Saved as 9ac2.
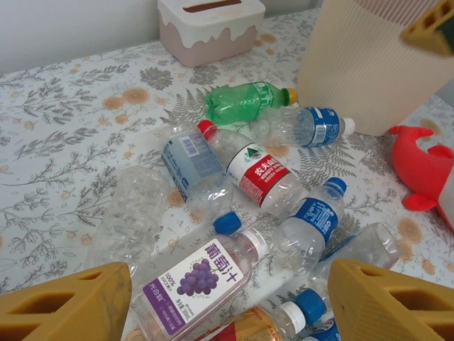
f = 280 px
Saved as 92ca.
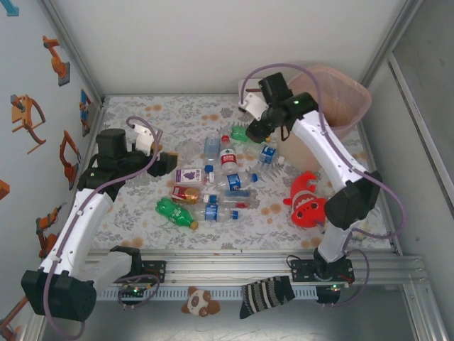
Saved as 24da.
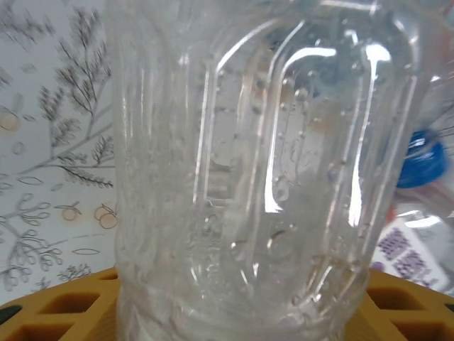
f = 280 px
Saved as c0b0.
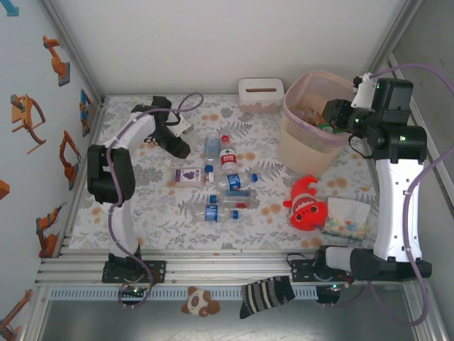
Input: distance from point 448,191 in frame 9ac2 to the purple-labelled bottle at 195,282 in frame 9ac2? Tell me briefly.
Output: About 39.0 centimetres, straight-line.
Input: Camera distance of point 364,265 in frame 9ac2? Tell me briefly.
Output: 8.4 centimetres or so.
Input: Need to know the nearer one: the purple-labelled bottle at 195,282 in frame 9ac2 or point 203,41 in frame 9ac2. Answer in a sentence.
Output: It's the purple-labelled bottle at 195,282 in frame 9ac2.
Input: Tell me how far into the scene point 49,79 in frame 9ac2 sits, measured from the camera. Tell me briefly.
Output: Looks like 45.6 centimetres.
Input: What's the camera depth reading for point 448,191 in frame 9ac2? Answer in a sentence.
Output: Its depth is about 40.8 centimetres.
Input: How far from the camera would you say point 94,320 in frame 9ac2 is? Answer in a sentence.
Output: Its depth is about 7.1 centimetres.
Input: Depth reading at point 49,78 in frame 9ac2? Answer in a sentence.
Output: The camera is 45.6 centimetres from point 49,78 in frame 9ac2.
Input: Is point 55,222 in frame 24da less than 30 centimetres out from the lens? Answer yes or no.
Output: yes
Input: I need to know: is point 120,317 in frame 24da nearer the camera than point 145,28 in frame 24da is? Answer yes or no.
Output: yes
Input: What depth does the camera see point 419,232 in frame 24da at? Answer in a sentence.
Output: It's 13.9 centimetres away.
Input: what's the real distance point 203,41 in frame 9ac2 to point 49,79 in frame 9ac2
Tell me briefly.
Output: Close to 26.6 centimetres.
